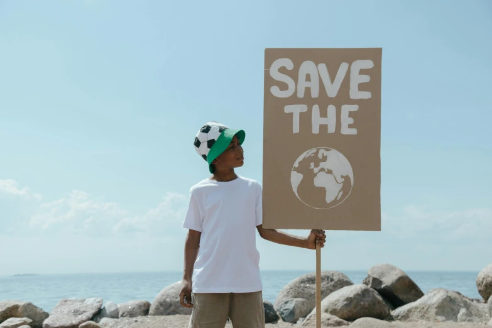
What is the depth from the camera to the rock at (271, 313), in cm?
701.6
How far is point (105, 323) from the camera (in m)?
7.176
